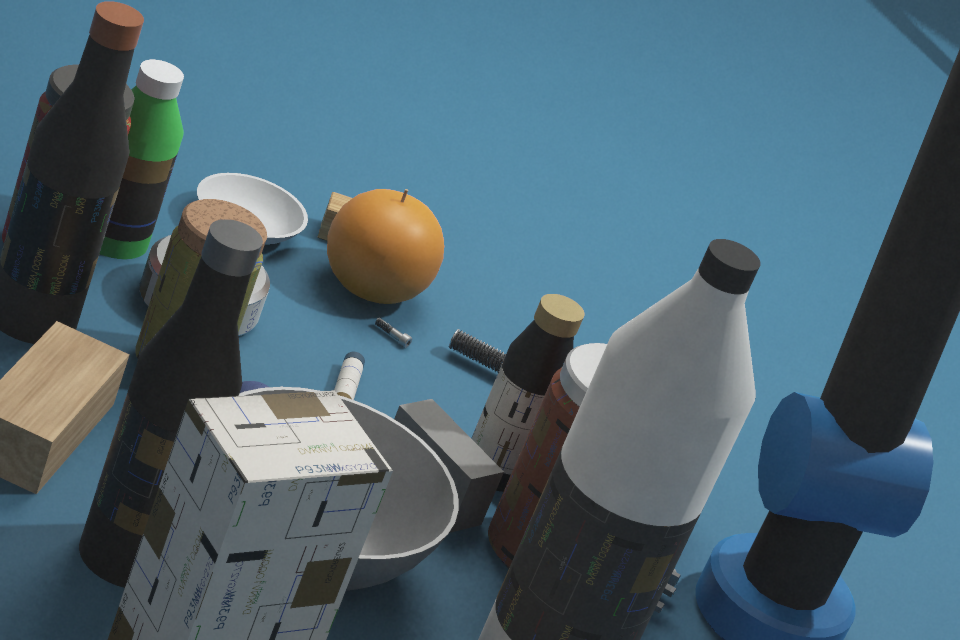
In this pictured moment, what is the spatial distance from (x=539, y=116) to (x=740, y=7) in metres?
0.434

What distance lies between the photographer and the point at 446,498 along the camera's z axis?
5.062 feet

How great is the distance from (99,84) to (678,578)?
47.8 cm

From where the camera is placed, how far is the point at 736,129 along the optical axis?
2264mm

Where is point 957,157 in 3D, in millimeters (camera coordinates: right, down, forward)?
(280, -95, 1476)

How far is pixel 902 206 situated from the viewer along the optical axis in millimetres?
1509

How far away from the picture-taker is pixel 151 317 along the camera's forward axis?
5.332 ft

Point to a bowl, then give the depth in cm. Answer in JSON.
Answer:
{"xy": [260, 201], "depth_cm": 185.9}

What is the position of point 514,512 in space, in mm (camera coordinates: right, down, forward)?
(22, 121, 1579)

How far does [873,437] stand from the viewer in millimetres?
1540

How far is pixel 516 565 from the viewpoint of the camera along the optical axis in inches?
57.89

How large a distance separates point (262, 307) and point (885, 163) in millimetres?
800

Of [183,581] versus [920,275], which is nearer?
[183,581]

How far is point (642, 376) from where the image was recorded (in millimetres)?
1372

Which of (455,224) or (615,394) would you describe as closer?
(615,394)

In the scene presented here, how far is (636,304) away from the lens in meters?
1.937

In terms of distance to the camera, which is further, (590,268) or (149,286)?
(590,268)

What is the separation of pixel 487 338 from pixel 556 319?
223 millimetres
